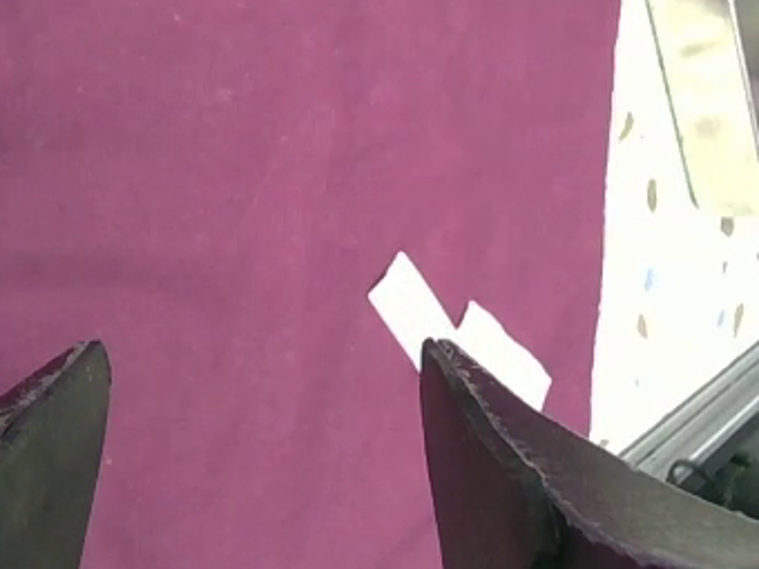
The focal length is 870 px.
How far off are the gripper fingertips from the purple cloth at (47, 7)? No need to be exact.
~129 millimetres
